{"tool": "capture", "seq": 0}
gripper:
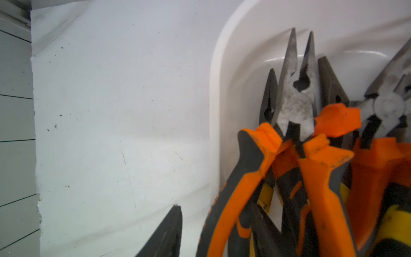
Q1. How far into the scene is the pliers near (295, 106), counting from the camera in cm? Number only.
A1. 8

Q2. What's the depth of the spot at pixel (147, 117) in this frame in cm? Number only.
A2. 16

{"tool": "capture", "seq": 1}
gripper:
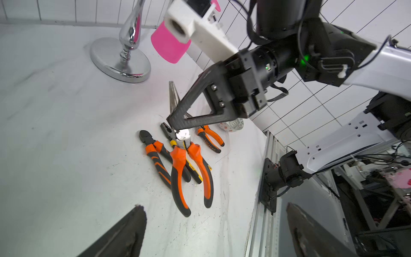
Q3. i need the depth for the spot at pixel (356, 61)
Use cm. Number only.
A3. 18

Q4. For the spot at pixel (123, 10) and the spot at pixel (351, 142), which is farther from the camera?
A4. spot at pixel (123, 10)

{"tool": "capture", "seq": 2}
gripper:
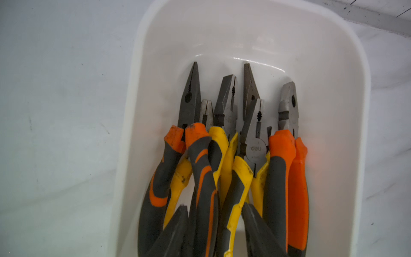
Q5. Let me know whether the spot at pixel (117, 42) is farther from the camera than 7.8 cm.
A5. yes

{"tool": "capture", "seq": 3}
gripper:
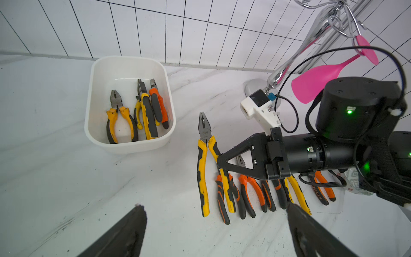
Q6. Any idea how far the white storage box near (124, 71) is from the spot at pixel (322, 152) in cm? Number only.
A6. 48

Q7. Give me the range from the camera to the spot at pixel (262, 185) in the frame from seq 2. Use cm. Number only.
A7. 12

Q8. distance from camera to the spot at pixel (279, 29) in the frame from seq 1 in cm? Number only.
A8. 16

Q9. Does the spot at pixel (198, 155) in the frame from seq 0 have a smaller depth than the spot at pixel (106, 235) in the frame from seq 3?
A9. no

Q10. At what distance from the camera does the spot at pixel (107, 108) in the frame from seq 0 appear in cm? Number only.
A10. 16

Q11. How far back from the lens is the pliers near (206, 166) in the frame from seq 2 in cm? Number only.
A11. 10

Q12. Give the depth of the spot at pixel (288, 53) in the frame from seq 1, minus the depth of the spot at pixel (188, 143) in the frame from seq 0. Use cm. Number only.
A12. 3

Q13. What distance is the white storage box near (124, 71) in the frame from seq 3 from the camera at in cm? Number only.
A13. 41

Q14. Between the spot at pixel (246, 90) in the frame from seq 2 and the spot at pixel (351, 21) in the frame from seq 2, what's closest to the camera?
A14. spot at pixel (246, 90) in the frame from seq 2

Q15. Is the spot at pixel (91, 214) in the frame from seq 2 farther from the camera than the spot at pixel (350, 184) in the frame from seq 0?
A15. yes

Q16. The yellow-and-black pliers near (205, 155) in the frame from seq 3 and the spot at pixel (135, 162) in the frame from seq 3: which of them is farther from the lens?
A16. spot at pixel (135, 162) in the frame from seq 3

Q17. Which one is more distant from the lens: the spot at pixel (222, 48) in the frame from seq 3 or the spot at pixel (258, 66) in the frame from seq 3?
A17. spot at pixel (258, 66) in the frame from seq 3

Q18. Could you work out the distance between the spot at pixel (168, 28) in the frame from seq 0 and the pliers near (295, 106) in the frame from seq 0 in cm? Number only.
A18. 14

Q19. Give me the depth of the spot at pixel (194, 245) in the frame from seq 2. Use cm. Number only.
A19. 8

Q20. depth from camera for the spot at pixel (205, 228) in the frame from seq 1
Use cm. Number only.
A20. 32

